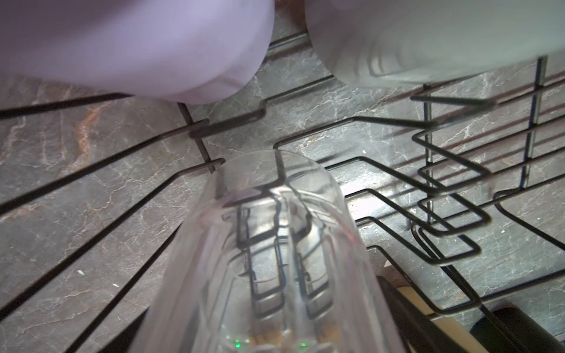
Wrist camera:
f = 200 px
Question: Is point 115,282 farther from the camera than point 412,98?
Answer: yes

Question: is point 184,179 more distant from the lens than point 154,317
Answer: yes

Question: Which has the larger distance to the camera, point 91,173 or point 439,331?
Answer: point 91,173

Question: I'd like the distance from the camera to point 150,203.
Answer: approx. 15.8 centimetres

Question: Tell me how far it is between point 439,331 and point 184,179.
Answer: approx. 16.1 centimetres

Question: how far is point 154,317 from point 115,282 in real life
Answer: approx. 15.9 centimetres

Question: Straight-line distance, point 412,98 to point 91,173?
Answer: approx. 24.5 centimetres

